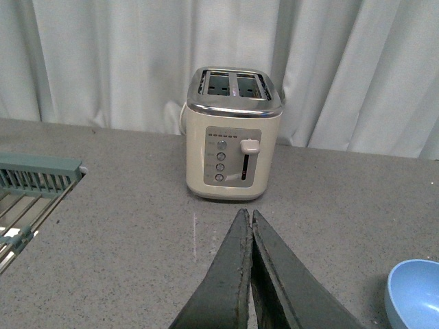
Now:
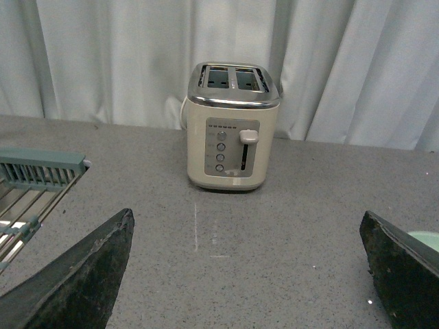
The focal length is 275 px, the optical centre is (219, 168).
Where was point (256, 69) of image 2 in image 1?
[257, 75]
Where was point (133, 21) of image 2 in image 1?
[132, 24]
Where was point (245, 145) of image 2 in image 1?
[246, 155]
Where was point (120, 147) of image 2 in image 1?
[117, 153]
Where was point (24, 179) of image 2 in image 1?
[18, 185]
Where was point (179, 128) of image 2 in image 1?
[178, 133]
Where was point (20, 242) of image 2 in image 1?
[12, 253]
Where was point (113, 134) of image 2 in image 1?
[111, 139]
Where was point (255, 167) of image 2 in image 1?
[256, 177]
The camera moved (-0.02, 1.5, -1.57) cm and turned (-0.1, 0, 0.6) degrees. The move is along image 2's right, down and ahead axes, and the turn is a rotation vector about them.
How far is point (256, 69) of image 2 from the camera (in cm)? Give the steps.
Same point in image 1: (257, 75)
Lens distortion: small
With the camera's turn undone = (257, 75) rotated by (0.1, 0, -0.6) degrees = (256, 74)
Shift in y = 74 − 69 = 5 px, too small to triangulate
Estimated depth ≈ 56.9 cm
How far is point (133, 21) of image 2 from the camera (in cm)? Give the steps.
Same point in image 1: (132, 24)
Lens distortion: small
With the camera's turn undone = (132, 24) rotated by (0.1, 0, -0.6) degrees = (130, 24)
Shift in x = 130 − 133 = -3 px, too small to triangulate
Estimated depth ≈ 60.0 cm
